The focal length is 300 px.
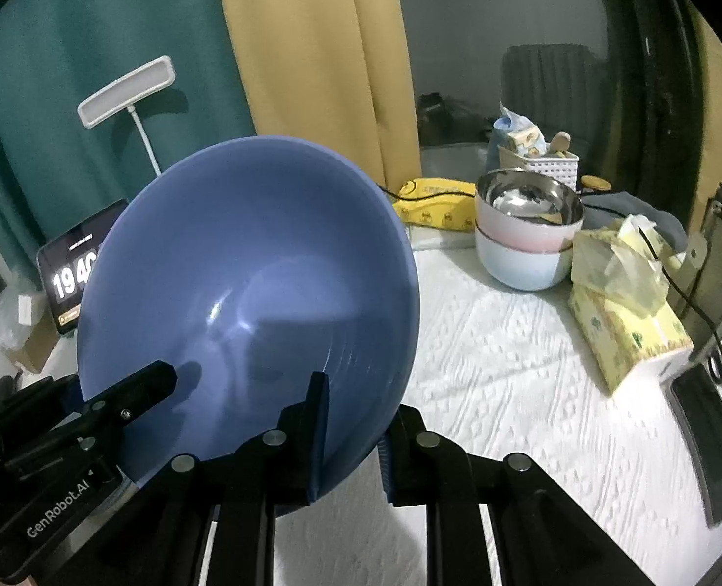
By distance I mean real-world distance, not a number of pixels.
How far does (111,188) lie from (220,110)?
26.0 cm

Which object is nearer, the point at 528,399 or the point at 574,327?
the point at 528,399

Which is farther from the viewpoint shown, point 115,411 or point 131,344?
point 131,344

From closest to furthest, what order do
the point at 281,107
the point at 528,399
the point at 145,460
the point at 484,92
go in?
the point at 145,460, the point at 528,399, the point at 281,107, the point at 484,92

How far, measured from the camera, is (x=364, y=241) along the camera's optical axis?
12.6 centimetres

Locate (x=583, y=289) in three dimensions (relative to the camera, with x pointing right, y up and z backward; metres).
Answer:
(0.205, 0.004, -0.223)

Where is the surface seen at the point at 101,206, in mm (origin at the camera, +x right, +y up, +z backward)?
(-487, 168, -396)

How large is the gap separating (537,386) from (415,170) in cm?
33.7

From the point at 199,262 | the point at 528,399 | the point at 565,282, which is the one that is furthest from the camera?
the point at 565,282

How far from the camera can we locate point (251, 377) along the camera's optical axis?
16.2 centimetres

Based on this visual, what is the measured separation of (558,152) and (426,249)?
0.245 meters

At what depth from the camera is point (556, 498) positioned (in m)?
0.048

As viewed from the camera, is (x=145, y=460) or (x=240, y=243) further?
(x=240, y=243)

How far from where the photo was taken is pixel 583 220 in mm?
217

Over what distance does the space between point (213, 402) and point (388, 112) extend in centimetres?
38.5

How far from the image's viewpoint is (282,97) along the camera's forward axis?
0.321 meters

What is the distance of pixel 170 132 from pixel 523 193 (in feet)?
1.565

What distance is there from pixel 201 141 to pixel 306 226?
0.361m

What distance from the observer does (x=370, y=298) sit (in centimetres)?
13.6

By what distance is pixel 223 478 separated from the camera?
60 millimetres

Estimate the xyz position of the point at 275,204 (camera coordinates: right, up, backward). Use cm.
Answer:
(-4.4, 4.6, -14.8)

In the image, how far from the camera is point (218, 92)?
0.339 m

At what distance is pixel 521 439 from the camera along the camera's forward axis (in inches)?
7.02
